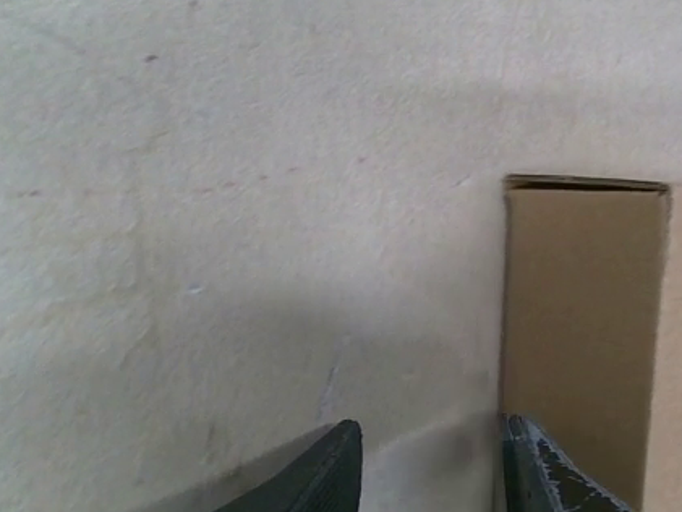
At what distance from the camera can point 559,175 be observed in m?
0.17

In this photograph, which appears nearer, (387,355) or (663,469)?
(663,469)

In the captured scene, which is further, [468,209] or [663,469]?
[468,209]

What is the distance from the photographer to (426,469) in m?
0.16

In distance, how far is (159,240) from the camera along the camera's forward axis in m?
0.14

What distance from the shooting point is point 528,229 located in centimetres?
15.4

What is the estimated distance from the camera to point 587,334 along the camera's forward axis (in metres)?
0.13

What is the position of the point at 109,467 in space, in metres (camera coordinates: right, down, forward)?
(-0.042, 0.039, 0.135)

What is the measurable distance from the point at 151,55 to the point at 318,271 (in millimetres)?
49

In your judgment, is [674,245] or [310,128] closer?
[674,245]

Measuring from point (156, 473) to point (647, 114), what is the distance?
14.6cm

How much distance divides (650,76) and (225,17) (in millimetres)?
110

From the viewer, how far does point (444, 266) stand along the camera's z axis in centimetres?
15.8

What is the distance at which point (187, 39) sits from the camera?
0.14 meters

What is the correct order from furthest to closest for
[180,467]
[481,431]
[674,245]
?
[481,431] > [180,467] > [674,245]

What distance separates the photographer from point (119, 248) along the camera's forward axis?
13.3 cm

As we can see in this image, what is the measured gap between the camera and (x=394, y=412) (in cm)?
15.6

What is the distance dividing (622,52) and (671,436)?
10.2 centimetres

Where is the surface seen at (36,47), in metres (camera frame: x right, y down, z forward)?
(-0.048, -0.033, 0.126)

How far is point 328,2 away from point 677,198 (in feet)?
0.25

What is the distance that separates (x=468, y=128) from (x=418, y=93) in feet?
0.05

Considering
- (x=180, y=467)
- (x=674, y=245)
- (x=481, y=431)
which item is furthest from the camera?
(x=481, y=431)

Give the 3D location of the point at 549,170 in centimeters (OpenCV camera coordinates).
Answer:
(5.1, -2.1, 16.7)
